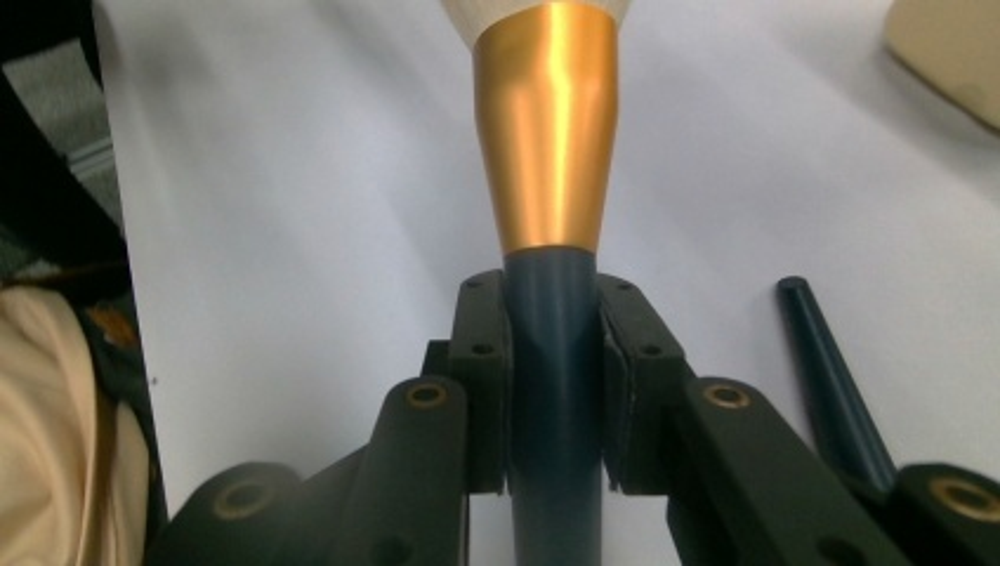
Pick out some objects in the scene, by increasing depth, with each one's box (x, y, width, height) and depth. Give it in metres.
dark blue stick: [778, 276, 118, 215], 0.142 m
beige cloth: [0, 288, 149, 278], 0.233 m

